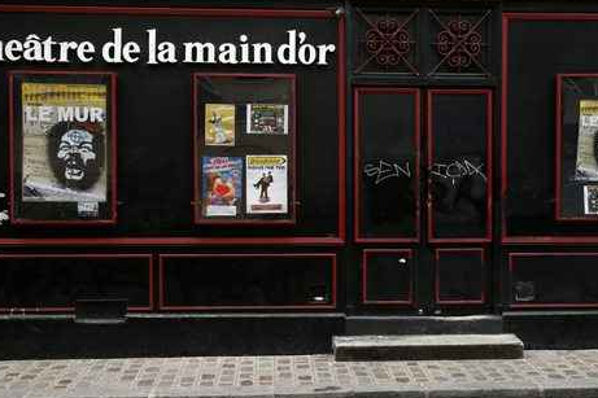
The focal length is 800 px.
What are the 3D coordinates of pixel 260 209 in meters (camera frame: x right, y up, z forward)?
(-0.42, -0.11, 8.59)

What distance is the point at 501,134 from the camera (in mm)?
8631

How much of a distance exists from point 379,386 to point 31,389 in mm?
3138

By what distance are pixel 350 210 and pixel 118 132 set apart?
2.62 m

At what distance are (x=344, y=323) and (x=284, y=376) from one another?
1215mm

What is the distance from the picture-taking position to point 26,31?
8.53m

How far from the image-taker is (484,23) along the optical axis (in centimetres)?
869

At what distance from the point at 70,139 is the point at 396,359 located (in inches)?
162

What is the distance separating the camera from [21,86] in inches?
335

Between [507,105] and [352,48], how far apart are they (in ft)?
5.93

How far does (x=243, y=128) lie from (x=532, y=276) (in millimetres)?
3557

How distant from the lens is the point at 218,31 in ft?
28.2

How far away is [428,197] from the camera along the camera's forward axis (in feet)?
28.5

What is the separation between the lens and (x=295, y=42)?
8.58 metres

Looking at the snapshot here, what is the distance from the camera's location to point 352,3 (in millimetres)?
8620

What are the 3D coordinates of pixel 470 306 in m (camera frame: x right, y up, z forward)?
(1.89, -1.19, 8.75)

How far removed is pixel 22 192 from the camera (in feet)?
28.0

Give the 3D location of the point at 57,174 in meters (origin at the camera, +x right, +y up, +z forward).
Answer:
(-2.55, 0.26, 8.55)
